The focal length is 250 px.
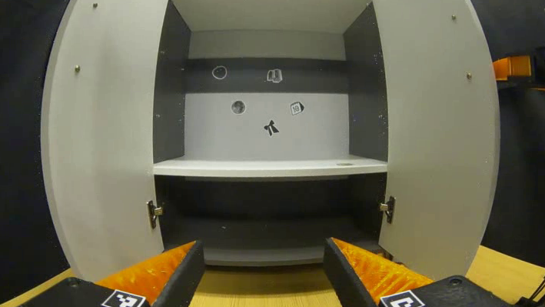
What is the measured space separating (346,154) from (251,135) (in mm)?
287

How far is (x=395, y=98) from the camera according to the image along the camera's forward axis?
404mm

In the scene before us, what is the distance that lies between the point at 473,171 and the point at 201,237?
526 mm

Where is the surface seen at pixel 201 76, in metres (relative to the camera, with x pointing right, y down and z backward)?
(-0.201, -0.246, -0.644)

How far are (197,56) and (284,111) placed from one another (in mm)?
316

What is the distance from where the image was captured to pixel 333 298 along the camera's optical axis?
0.442 metres

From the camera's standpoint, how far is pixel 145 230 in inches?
13.91

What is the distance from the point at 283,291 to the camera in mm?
477

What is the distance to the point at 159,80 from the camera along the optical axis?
443 millimetres

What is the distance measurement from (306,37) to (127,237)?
72.1cm

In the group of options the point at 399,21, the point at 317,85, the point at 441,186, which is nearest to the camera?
the point at 441,186

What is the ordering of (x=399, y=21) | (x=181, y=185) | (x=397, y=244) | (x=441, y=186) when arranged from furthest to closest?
1. (x=181, y=185)
2. (x=397, y=244)
3. (x=399, y=21)
4. (x=441, y=186)

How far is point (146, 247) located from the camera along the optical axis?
1.135 ft

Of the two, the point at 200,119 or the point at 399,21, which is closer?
the point at 399,21

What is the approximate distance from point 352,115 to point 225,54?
416 millimetres

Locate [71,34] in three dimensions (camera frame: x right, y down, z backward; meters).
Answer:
(-0.202, -0.131, -0.155)

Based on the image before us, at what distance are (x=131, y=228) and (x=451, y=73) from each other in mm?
514

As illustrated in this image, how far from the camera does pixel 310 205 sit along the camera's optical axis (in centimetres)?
69.2

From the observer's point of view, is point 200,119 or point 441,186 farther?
point 200,119

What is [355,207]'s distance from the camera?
0.606m

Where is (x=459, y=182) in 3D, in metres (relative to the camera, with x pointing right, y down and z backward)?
(0.241, 0.048, -0.249)

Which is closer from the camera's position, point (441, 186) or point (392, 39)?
point (441, 186)

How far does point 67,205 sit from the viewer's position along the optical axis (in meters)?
0.174
